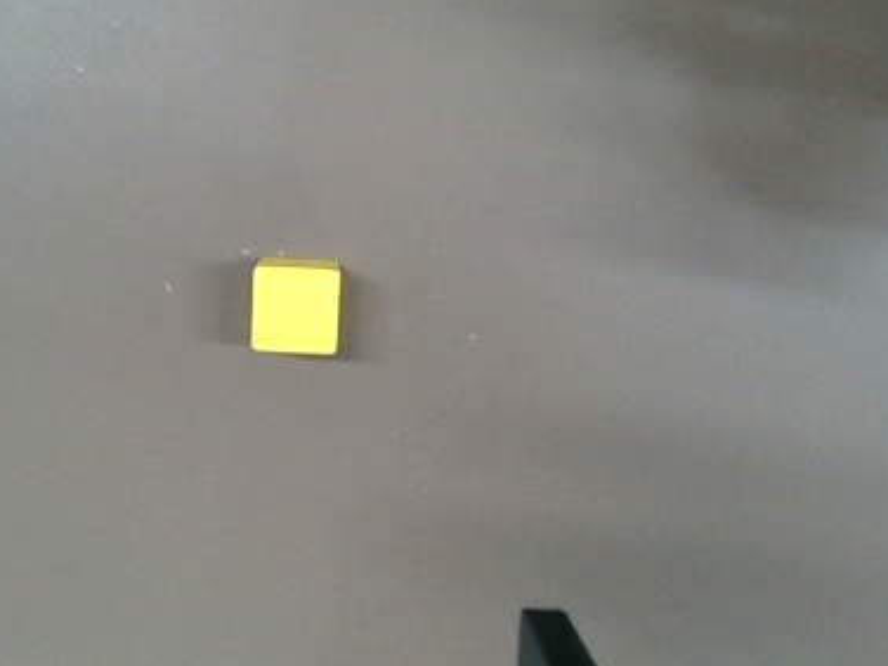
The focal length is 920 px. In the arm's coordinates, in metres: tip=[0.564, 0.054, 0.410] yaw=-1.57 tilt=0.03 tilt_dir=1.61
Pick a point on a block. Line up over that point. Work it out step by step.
Block: at (296, 294)
Going straight down, the gripper lands at: (315, 327)
Offset right in the picture: about -0.010 m
Offset up in the picture: about 0.020 m
Picture right, in the arm's axes = (cos(yaw), sin(yaw)) = (cos(-1.57), sin(-1.57)) = (0.001, -1.000)
Picture up, in the arm's axes = (-sin(yaw), cos(yaw)) = (1.000, 0.001)
Move = offset right * picture right + offset up * picture up = -0.010 * (0.001, -1.000) + 0.020 * (1.000, 0.001) = (0.020, 0.010) m
New position = tip + move = (0.564, 0.054) + (0.020, 0.010) = (0.584, 0.064) m
Distance to move = sqrt(0.020^2 + 0.010^2) = 0.022 m
Lined up already (within 0.02 m)? 0.022 >= 0.02, so no
